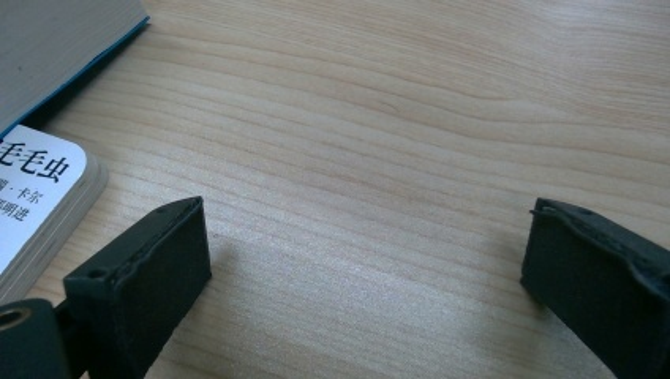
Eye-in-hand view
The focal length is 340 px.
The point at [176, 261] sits 70 millimeters from the camera.
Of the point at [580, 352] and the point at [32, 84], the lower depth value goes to the point at [580, 352].
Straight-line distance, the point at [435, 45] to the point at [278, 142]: 76 millimeters.
